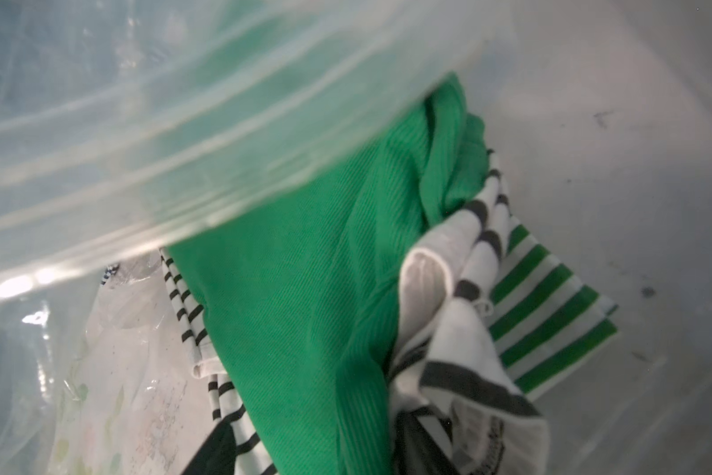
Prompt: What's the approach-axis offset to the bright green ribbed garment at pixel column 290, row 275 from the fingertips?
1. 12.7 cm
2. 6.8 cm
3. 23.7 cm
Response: 2

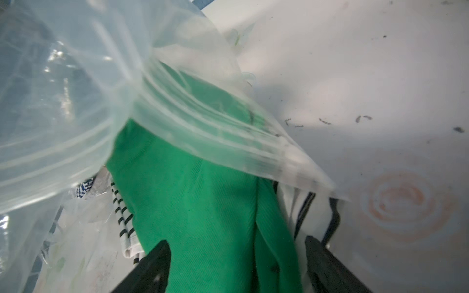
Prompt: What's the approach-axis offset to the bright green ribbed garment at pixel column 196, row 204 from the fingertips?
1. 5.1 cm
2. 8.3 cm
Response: 1

